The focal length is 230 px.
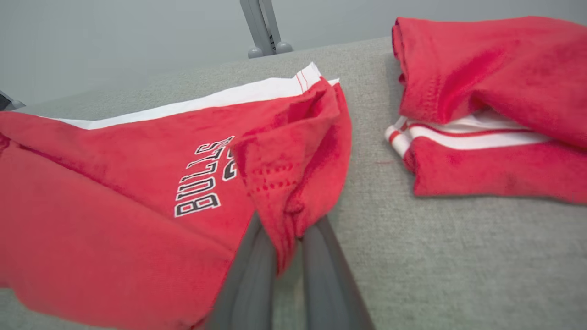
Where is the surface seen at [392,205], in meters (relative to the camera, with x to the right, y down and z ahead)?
(0.053, 0.023, 0.118)

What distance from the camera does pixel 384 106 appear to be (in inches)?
6.51

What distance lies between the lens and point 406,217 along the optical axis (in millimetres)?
113

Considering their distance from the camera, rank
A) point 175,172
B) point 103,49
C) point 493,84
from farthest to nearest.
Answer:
point 103,49
point 175,172
point 493,84

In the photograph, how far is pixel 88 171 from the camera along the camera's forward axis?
0.149 m

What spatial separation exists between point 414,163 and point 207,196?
11.6 centimetres

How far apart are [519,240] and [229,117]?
0.185 m

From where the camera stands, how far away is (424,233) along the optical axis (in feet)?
0.350

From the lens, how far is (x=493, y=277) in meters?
0.092

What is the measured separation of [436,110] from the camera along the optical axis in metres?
0.119

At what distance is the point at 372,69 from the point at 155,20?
549mm

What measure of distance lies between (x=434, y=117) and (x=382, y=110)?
46 mm

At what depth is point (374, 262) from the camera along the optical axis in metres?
0.103

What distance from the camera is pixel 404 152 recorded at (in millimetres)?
127

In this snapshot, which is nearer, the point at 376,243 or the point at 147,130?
the point at 376,243

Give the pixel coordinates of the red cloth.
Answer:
(284, 183)

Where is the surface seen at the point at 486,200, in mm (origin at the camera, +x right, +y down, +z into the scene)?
(98, 20, 111)

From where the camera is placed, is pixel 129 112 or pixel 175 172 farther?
pixel 129 112
